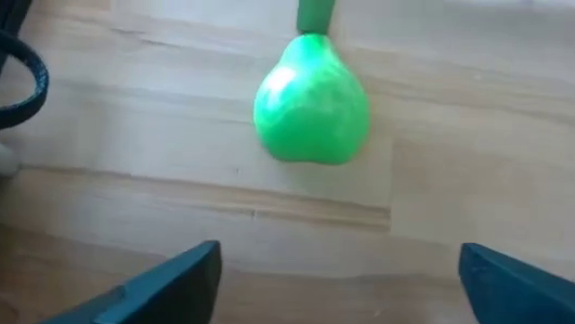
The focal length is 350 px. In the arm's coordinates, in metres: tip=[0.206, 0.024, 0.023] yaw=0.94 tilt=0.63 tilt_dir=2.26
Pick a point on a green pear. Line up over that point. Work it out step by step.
Green pear: pixel (312, 102)
Where the gripper would land: (321, 265)
Gap right in the image: about -0.007 m
Gap up in the image: about 0.057 m
Image right, in the arm's axes = (cos(yaw), sin(yaw)) = (cos(0.94), sin(0.94)) = (0.590, 0.808)
Image up, in the arm's axes = (-sin(yaw), cos(yaw)) = (-0.808, 0.590)
Move = gap right * image right + gap up * image up = -0.007 * (0.590, 0.808) + 0.057 * (-0.808, 0.590) = (-0.050, 0.028) m
Goal = tip + move = (0.206, 0.024) + (-0.050, 0.028) = (0.156, 0.052) m
Distance to move = sqrt((-0.050)^2 + 0.028^2) = 0.057 m
Lined up before moving (within 0.02 m)? 0.057 >= 0.02, so no
